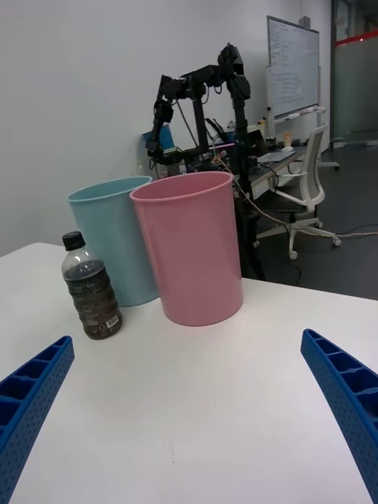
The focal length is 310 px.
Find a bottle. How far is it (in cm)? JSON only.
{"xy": [90, 287], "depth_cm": 48.7}
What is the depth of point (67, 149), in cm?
172.6
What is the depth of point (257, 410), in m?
0.353
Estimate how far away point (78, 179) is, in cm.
180.5
